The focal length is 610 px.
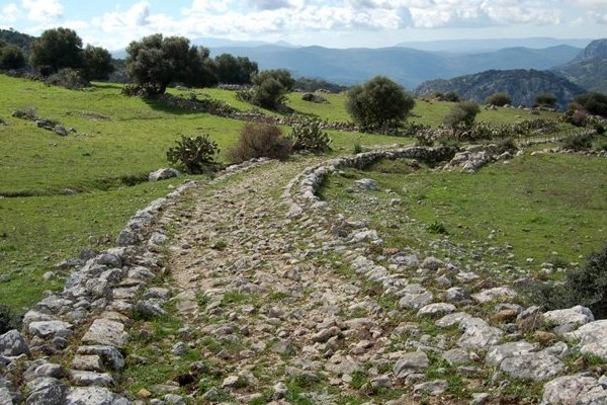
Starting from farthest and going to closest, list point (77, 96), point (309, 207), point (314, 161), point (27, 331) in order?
point (77, 96), point (314, 161), point (309, 207), point (27, 331)

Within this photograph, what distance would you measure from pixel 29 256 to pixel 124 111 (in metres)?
40.6

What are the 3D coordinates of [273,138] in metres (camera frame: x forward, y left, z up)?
(35.47, 1.74, 3.74)

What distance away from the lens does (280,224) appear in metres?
17.9

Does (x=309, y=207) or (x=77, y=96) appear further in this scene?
(x=77, y=96)

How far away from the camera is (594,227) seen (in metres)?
21.0

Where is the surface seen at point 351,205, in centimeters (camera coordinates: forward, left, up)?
(2238, -177, -9)

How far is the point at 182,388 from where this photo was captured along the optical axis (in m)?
7.72

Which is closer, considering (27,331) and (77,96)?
(27,331)

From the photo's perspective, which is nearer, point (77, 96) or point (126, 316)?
point (126, 316)

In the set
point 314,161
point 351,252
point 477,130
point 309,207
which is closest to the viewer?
point 351,252

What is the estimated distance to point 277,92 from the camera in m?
64.8

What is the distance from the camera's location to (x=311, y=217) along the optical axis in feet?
58.2

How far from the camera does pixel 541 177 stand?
3222cm

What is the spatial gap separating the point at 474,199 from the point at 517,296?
16658 mm

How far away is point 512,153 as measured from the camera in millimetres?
40688

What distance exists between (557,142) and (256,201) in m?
35.2

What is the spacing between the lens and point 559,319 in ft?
26.6

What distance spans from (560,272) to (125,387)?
11558mm

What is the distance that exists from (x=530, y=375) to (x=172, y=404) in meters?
4.16

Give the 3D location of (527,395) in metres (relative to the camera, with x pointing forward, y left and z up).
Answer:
(6.55, -2.41, -2.07)

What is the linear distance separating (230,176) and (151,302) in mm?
18277

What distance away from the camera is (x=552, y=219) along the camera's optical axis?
22.0 metres
